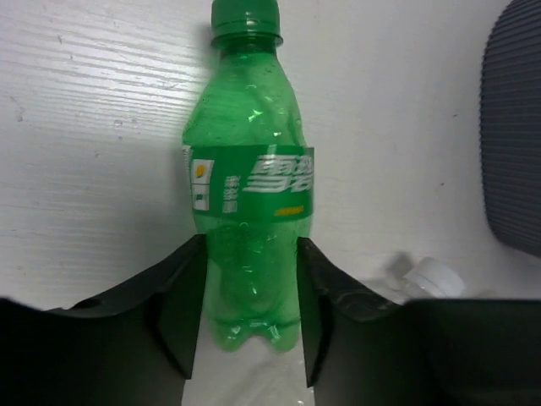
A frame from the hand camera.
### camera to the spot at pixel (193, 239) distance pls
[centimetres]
13.8 cm

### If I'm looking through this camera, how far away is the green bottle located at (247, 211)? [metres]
0.135 m

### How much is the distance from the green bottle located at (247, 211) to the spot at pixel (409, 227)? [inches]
5.9 in

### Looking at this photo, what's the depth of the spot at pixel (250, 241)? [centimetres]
14.1 cm

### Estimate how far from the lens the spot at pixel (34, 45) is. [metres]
0.147 m

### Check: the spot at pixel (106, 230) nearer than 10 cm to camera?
no

